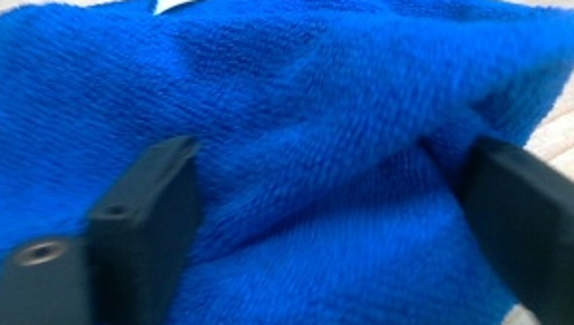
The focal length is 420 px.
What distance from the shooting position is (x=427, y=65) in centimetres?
7.9

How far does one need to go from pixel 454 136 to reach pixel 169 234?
2.44 inches

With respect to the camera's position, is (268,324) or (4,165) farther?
(4,165)

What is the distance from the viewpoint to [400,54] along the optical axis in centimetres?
8.1

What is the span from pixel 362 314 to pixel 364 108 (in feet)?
0.129

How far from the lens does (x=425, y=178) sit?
9.2cm

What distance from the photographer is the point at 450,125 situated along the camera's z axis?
0.292 ft

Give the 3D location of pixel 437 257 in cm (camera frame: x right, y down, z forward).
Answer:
(3.0, 1.9, 8.5)

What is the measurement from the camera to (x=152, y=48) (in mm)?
96

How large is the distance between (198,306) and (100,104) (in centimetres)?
5.1

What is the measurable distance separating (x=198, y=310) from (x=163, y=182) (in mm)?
25

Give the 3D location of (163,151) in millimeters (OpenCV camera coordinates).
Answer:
(-25, -2, 85)

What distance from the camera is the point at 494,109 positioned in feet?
0.294

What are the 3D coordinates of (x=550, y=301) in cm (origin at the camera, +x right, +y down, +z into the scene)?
(4.2, 2.2, 6.7)

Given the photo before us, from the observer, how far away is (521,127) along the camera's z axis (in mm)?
94

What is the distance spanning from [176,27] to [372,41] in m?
0.047

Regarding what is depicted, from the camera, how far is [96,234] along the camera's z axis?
6.3 centimetres

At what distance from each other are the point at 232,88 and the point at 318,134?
0.023 m

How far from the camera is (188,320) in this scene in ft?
0.256
